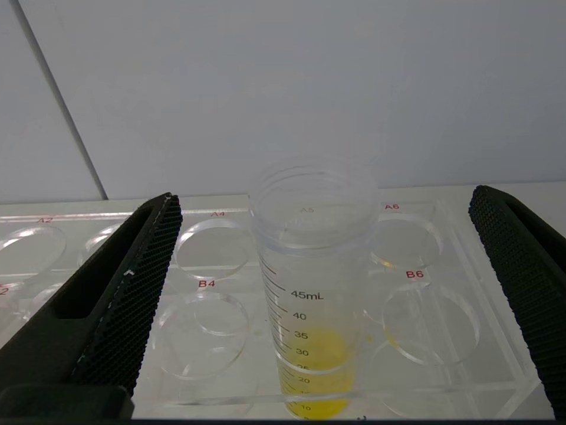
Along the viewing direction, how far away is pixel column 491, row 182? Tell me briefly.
Looks like 28.3 cm.
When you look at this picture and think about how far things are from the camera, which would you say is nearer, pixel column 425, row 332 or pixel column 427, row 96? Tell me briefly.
Pixel column 425, row 332, it seems.
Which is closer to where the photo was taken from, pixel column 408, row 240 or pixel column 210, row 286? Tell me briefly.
Pixel column 210, row 286, it seems.
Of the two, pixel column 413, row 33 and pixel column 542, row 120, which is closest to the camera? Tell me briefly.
Going with pixel column 413, row 33.
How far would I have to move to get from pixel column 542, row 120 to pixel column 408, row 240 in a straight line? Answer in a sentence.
It's about 12.3 cm.
